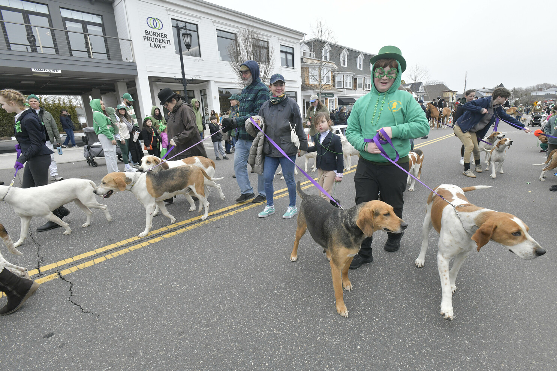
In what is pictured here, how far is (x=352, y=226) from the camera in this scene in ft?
7.54

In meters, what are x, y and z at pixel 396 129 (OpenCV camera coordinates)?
(1.19, -0.56, 2.57)

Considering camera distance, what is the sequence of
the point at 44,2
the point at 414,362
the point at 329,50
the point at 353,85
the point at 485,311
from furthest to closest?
the point at 353,85 → the point at 329,50 → the point at 44,2 → the point at 485,311 → the point at 414,362

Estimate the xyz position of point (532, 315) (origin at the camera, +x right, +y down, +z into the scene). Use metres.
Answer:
(2.23, 1.14, 2.23)

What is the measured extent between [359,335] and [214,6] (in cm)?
2279

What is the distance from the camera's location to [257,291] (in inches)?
105

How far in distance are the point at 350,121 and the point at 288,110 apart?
1.39 m

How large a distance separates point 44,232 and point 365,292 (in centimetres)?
501

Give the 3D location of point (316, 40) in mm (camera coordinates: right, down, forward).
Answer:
(4541, -17093, 30039)

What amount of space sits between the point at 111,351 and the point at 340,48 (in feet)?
136

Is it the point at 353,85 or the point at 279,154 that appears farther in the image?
the point at 353,85

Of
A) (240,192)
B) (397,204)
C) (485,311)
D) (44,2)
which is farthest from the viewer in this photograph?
(44,2)

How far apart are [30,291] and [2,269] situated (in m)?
0.37

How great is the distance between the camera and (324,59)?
32.9 meters

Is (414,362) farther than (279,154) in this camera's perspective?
No

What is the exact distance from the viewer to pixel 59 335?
7.10 feet

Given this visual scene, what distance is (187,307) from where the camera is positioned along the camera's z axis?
246cm

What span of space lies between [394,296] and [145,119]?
26.3 ft

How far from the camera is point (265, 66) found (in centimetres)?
2054

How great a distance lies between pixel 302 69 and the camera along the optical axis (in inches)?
1223

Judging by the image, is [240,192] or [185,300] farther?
[240,192]

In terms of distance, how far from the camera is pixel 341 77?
121ft

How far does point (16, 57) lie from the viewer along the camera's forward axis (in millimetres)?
12145
